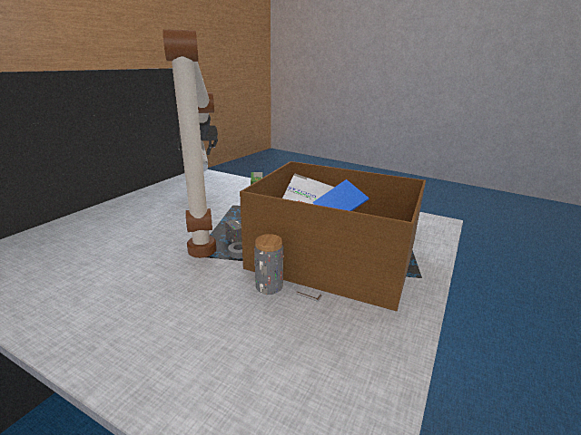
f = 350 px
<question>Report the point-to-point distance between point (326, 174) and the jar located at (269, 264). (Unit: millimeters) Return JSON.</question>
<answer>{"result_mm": 383}</answer>
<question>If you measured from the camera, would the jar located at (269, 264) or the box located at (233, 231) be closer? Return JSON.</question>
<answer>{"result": "jar"}</answer>
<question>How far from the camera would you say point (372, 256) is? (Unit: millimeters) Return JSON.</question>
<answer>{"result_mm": 753}</answer>
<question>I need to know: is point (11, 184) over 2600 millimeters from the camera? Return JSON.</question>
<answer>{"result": false}</answer>
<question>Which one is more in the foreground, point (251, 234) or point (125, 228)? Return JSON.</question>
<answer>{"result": "point (251, 234)"}</answer>
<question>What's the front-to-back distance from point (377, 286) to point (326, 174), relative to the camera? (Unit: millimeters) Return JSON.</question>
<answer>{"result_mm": 267}</answer>
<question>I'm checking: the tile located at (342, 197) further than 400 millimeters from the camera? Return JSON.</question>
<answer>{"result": true}</answer>
